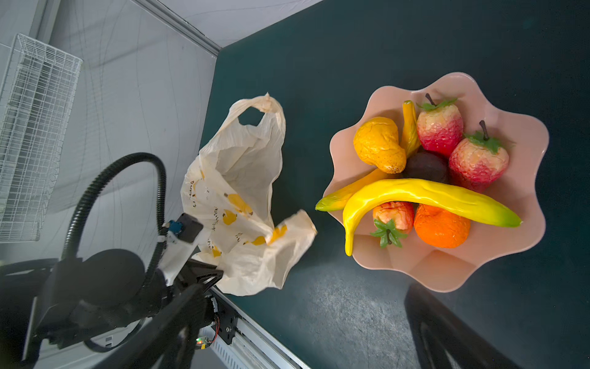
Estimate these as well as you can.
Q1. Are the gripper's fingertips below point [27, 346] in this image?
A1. No.

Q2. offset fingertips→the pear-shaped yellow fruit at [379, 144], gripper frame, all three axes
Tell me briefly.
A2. Travel 0.112 metres right, 0.004 metres up and 0.213 metres forward.

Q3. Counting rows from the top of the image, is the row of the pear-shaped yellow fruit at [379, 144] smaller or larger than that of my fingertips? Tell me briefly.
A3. The row number is smaller for the pear-shaped yellow fruit at [379, 144].

